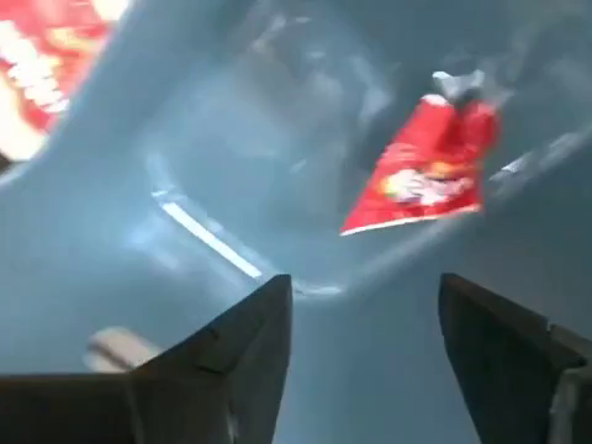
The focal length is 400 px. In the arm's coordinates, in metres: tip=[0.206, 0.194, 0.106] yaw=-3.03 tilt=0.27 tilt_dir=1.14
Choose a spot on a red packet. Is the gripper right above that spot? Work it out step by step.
Red packet: pixel (426, 180)
Spot straight below the gripper: (385, 156)
Offset right in the image ≈ 0.020 m
Offset up in the image ≈ -0.011 m
Image right, in the arm's axes = (cos(yaw), sin(yaw)) = (cos(-3.03), sin(-3.03)) = (-0.994, -0.111)
Image up, in the arm's axes = (-sin(yaw), cos(yaw)) = (0.111, -0.994)
Move = offset right × image right + offset up × image up = 0.020 × (-0.994, -0.111) + (-0.011) × (0.111, -0.994) = (-0.021, 0.009) m
Goal = tip + move = (0.206, 0.194) + (-0.021, 0.009) = (0.185, 0.203) m
Length of the move = √((-0.021)² + 0.009²) = 0.023 m
Lined up (within 0.02 m)? 0.023 ≥ 0.02, so no
